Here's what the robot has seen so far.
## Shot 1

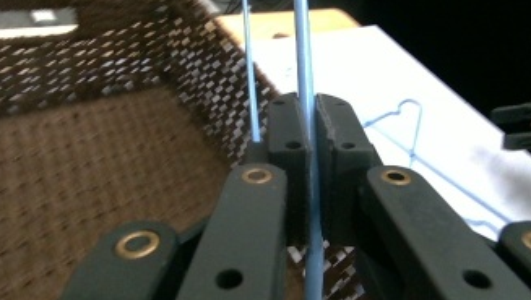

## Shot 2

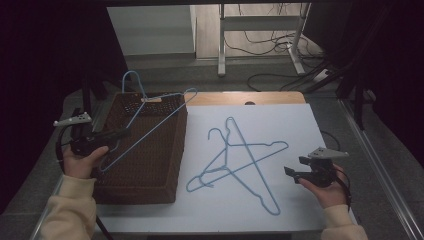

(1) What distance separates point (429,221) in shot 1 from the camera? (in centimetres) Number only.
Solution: 6.3
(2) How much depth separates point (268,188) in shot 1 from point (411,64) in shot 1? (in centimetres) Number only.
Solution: 60.9
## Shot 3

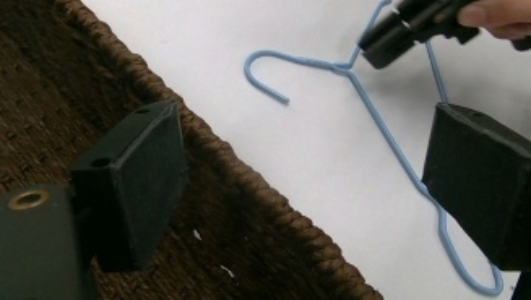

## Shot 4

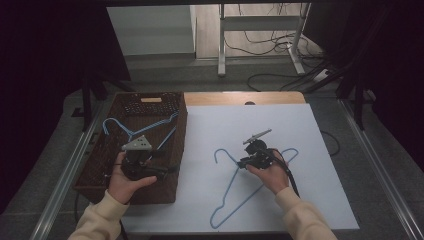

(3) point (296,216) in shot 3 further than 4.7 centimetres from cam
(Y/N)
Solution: Y
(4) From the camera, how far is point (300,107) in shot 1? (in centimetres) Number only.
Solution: 11.2
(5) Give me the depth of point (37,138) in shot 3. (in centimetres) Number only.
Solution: 23.2
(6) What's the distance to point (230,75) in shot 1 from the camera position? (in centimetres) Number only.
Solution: 30.0
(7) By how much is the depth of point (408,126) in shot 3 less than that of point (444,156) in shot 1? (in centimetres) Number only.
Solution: 19.8
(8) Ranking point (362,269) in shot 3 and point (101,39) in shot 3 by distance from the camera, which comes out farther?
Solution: point (362,269) in shot 3
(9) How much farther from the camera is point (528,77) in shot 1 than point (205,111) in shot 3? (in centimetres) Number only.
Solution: 79.6
